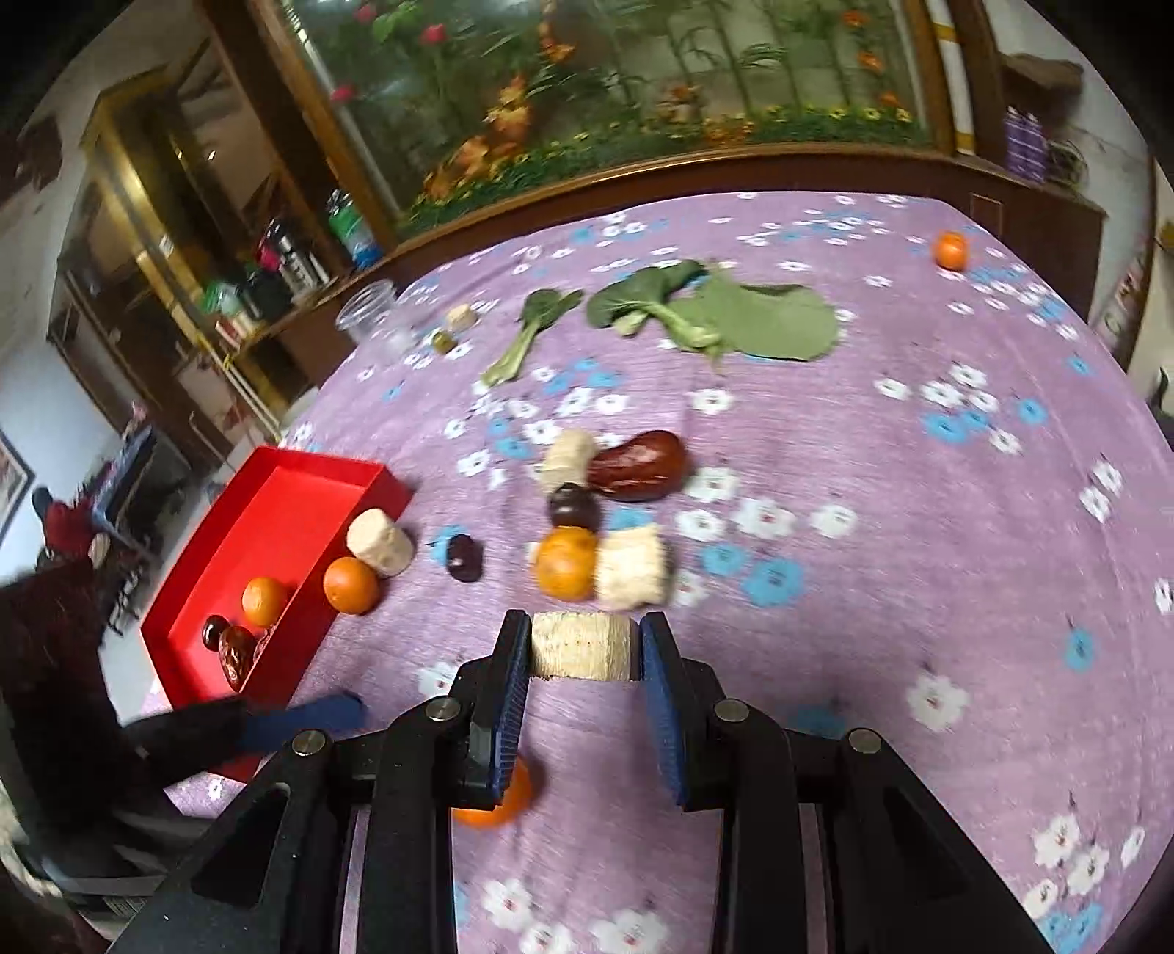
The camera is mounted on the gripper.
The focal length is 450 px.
Prompt: When pixel columns are numbered from the right, which object has the smaller column index, the dark plum or the plastic cup?
Options: the dark plum | the plastic cup
Response: the dark plum

Prompt: If a robot told to pick up whichever of the plastic cup or the dark plum is on the right grabbed the wrong one, which did it grab?
Options: the dark plum | the plastic cup
Response: the plastic cup

Prompt: If the camera faces along -z, as in OpenGL, which would have the smaller z coordinate, the dark plum or the plastic cup?
Options: the dark plum | the plastic cup
Response: the plastic cup

Prompt: If an object at the centre and the red tray @ x=294, y=507 were listed from right to left, would the red tray @ x=294, y=507 be listed before or after the centre object?
Options: before | after
Response: after

Prompt: Someone says the plastic cup is nearer to the camera than the dark plum. Are they right?
Options: yes | no
Response: no

